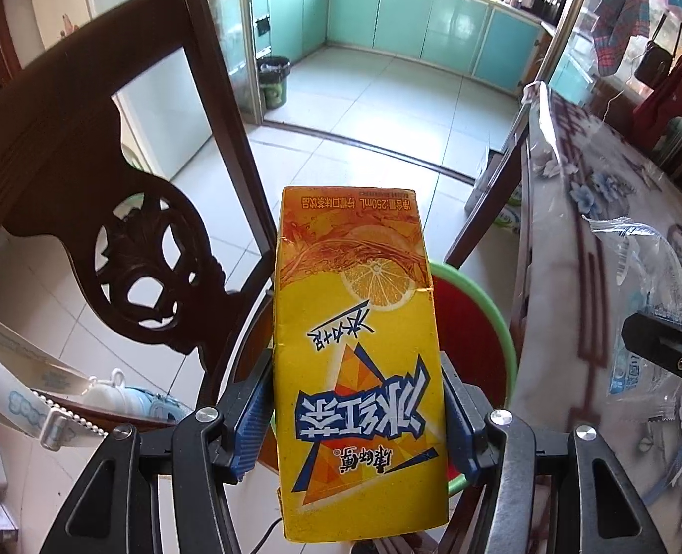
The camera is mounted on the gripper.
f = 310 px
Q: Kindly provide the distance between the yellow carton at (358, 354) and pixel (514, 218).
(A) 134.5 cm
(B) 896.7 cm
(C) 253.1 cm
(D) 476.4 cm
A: (A)
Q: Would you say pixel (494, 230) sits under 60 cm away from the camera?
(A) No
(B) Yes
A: (A)
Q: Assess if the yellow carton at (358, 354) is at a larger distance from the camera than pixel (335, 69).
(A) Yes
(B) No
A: (B)
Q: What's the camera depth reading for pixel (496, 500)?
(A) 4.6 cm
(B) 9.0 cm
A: (A)
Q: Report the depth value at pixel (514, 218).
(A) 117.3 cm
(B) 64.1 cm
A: (A)
